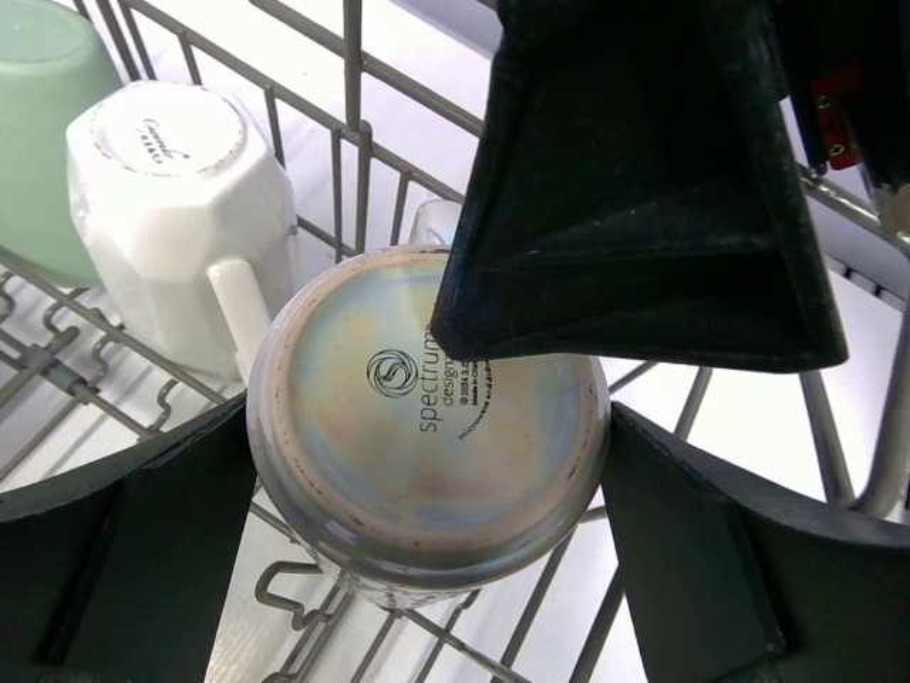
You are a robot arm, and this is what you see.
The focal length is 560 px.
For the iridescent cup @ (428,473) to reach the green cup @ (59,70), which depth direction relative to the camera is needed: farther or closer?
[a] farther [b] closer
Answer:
[a]
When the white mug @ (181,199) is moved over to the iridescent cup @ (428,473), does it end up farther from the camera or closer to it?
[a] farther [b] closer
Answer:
[b]
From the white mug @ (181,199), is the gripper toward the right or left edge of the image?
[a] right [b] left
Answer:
[a]
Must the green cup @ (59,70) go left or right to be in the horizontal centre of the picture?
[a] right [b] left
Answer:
[a]
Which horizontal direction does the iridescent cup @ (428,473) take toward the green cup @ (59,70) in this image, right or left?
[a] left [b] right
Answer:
[a]
